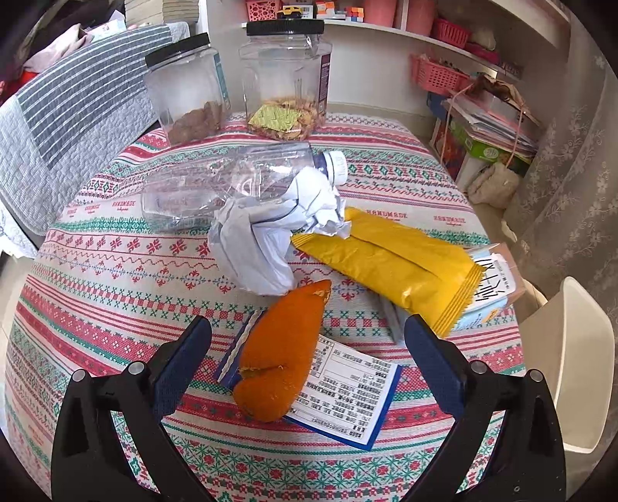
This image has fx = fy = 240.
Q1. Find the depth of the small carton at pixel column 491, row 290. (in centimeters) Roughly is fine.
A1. 13 cm

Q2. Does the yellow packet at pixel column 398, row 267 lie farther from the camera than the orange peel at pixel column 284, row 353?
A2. yes

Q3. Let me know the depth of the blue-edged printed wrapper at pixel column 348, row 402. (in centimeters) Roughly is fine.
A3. 11 cm

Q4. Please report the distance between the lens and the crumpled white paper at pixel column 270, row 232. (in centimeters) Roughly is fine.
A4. 13 cm

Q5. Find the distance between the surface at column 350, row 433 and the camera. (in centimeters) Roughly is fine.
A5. 10 cm

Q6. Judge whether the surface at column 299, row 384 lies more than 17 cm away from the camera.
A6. no

